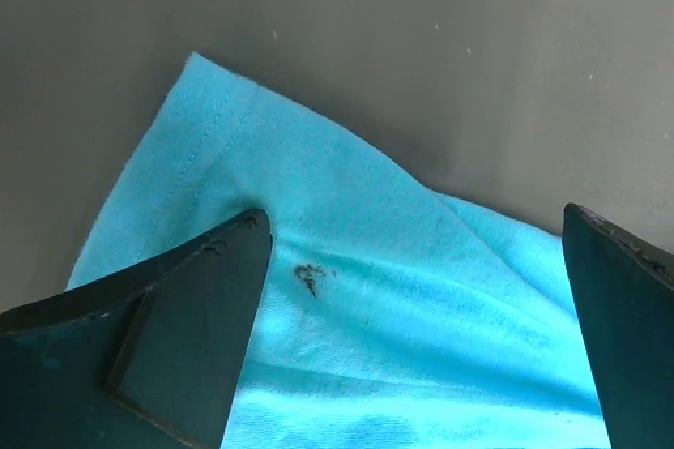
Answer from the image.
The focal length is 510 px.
<question>Distance from the end of the fingers to the cloth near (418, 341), please. Answer in centimeters. Round it.</question>
<answer>5</answer>
